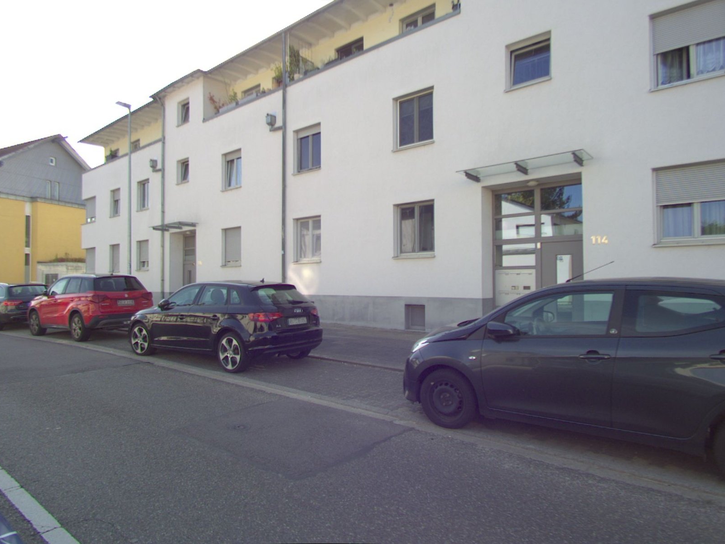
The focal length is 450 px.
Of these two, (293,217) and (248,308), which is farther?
(293,217)

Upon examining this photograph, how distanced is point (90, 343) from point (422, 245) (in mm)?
8140

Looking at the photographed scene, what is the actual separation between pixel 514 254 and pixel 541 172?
114 inches

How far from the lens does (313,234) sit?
1377 centimetres

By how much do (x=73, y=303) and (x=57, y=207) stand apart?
29.0 meters

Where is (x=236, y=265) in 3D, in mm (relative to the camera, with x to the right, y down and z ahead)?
(-4482, -204, 15808)

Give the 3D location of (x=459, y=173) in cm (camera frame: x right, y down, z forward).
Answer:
(223, -223, 1070)

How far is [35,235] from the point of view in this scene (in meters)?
31.8

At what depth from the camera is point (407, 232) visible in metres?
12.7

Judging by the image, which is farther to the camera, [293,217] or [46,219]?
[46,219]

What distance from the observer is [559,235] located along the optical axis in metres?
9.97

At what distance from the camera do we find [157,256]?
19296 mm

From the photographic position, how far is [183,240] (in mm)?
19198

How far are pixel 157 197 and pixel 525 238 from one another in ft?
51.6

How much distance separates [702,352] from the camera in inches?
131

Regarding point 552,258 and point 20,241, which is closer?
point 552,258

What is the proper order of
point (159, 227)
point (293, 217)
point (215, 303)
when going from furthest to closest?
point (159, 227), point (293, 217), point (215, 303)

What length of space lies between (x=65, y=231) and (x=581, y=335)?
129 feet

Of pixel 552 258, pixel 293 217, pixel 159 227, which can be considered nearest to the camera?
pixel 552 258

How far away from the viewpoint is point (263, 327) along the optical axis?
675 cm

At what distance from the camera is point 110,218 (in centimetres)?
2222

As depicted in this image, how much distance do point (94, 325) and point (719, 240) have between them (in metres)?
12.3

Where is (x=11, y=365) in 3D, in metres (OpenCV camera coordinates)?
(-5.92, 1.54, 7.22)
